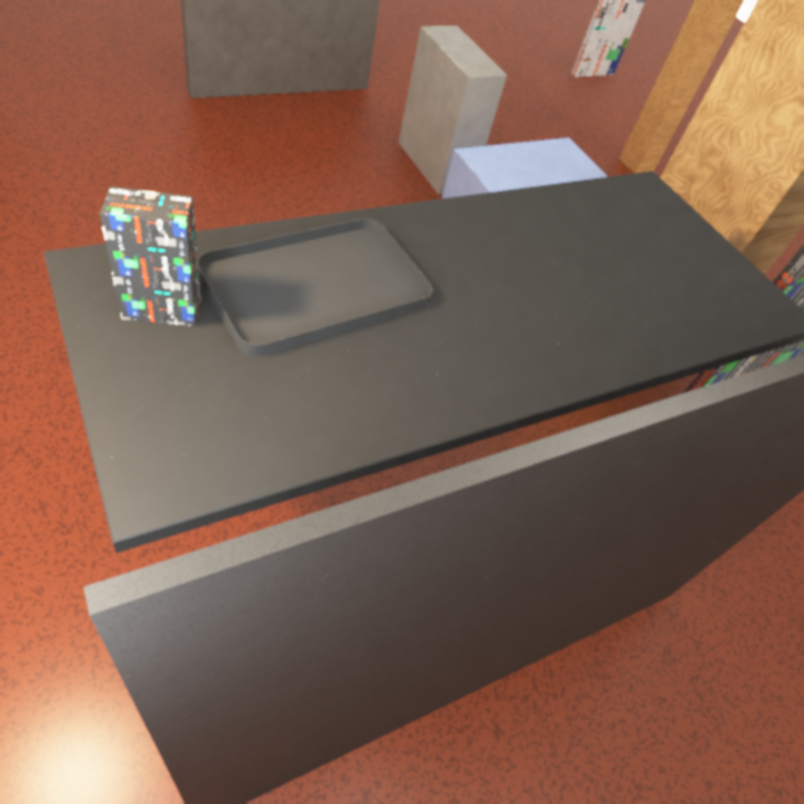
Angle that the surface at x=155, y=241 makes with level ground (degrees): 90
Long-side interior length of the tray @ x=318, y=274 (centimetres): 32.3
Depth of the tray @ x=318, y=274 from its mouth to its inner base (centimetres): 2.1
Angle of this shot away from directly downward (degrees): 40
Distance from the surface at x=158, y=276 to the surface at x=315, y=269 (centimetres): 27.0
